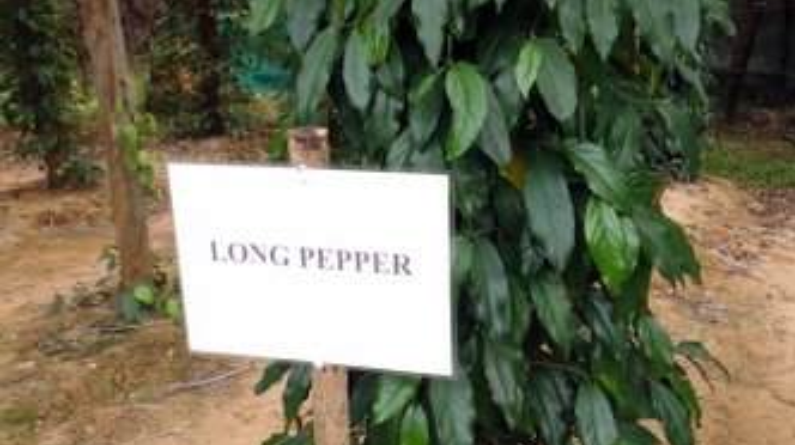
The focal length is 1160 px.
Query: Compute the depth of the white sign in camera coordinates.
Result: 1189 mm
Query: What's your best estimate of how long the white sign is?
Result: 288 mm
